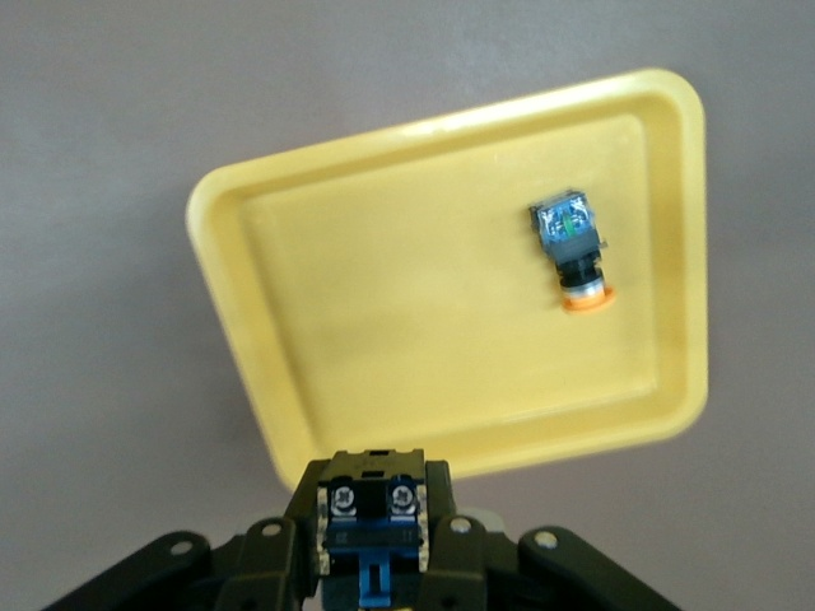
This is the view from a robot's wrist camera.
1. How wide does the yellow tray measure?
33.1 cm
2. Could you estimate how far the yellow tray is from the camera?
35.7 cm
